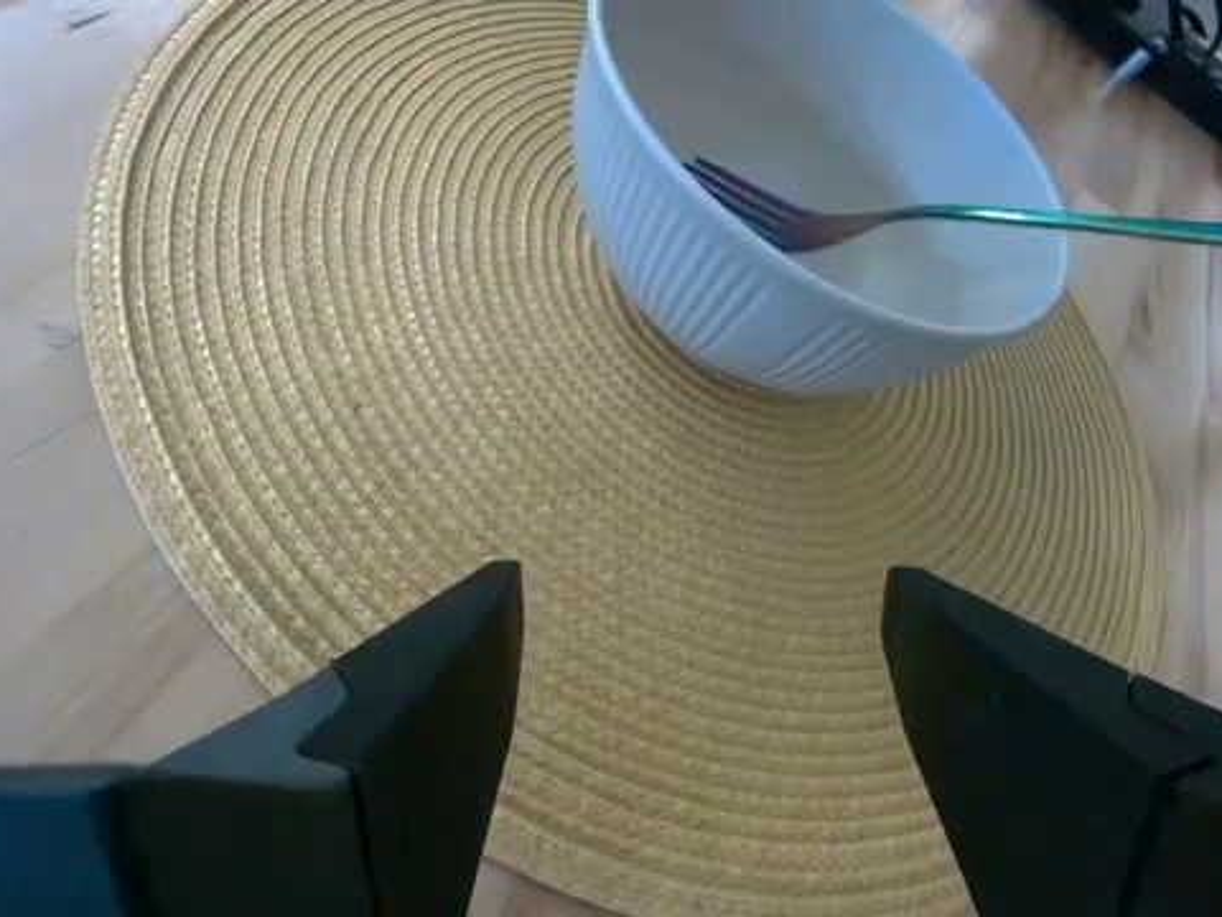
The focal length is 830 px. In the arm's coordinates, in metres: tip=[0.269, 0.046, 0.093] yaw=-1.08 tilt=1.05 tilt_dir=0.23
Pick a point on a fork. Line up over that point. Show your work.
Fork: at (838, 225)
Going straight down, the gripper lands at: (517, 789)
Error right in the image ≈ 0.082 m
Error up in the image ≈ 0.186 m
Image right, in the arm's axes = (cos(yaw), sin(yaw)) = (cos(-1.08), sin(-1.08)) = (0.471, -0.882)
Image up, in the arm's axes = (-sin(yaw), cos(yaw)) = (0.882, 0.471)
Move = error right · image right + error up · image up = 0.082 · (0.471, -0.882) + 0.186 · (0.882, 0.471) = (0.203, 0.015) m
Target = tip + move = (0.269, 0.046) + (0.203, 0.015) = (0.472, 0.061) m
Distance to move = √(0.203² + 0.015²) = 0.204 m
Lined up already (within 0.02 m)? 0.204 ≥ 0.02, so no
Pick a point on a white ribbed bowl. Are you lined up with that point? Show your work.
White ribbed bowl: at (767, 312)
Going straight down, the gripper lands at: (517, 789)
Error right in the image ≈ 0.029 m
Error up in the image ≈ 0.093 m
Image right, in the arm's axes = (cos(yaw), sin(yaw)) = (cos(-1.08), sin(-1.08)) = (0.471, -0.882)
Image up, in the arm's axes = (-sin(yaw), cos(yaw)) = (0.882, 0.471)
Move = error right · image right + error up · image up = 0.029 · (0.471, -0.882) + 0.093 · (0.882, 0.471) = (0.096, 0.018) m
Target = tip + move = (0.269, 0.046) + (0.096, 0.018) = (0.365, 0.064) m
Distance to move = √(0.096² + 0.018²) = 0.098 m
Lined up (within 0.02 m)? 0.098 ≥ 0.02, so no
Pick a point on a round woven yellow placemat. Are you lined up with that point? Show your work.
Round woven yellow placemat: at (413, 383)
Going straight down, the gripper lands at: (517, 789)
Error right in the image ≈ -0.040 m
Error up in the image ≈ 0.093 m
Image right, in the arm's axes = (cos(yaw), sin(yaw)) = (cos(-1.08), sin(-1.08)) = (0.471, -0.882)
Image up, in the arm's axes = (-sin(yaw), cos(yaw)) = (0.882, 0.471)
Move = error right · image right + error up · image up = -0.040 · (0.471, -0.882) + 0.093 · (0.882, 0.471) = (0.063, 0.079) m
Target = tip + move = (0.269, 0.046) + (0.063, 0.079) = (0.332, 0.125) m
Distance to move = √(0.063² + 0.079²) = 0.101 m
Lined up (within 0.02 m)? 0.101 ≥ 0.02, so no
